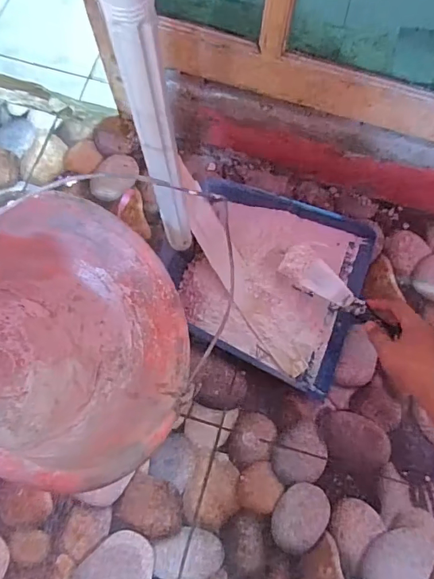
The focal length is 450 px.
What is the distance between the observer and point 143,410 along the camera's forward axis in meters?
0.425

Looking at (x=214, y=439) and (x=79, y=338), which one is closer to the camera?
(x=79, y=338)

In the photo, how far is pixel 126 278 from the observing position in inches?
18.42

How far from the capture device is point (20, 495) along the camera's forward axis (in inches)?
22.79

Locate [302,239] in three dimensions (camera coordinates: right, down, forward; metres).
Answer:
(0.128, -0.074, 0.665)

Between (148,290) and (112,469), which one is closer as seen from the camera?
(112,469)

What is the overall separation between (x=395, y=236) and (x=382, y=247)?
1.24 inches

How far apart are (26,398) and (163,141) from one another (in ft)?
0.996

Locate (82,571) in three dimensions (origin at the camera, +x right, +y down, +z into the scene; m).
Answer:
(-0.170, 0.357, 0.565)

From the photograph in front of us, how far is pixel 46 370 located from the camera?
495 mm

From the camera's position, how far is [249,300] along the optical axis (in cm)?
62.6

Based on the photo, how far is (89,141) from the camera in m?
0.734

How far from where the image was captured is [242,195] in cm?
65.2

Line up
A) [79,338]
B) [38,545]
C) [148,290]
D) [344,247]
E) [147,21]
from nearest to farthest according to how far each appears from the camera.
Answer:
[147,21]
[148,290]
[79,338]
[38,545]
[344,247]

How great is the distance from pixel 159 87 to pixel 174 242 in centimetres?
28.4

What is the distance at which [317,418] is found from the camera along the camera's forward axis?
0.609m

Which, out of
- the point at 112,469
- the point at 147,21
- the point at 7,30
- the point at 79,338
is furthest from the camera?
the point at 7,30

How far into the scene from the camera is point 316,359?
626 mm

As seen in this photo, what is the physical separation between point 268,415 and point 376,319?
19.3 centimetres

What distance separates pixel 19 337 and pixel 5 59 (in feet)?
3.343

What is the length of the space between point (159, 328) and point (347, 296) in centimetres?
26.6

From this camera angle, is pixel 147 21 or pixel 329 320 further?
pixel 329 320

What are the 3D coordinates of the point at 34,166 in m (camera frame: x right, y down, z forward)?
(-0.293, -0.197, 0.719)
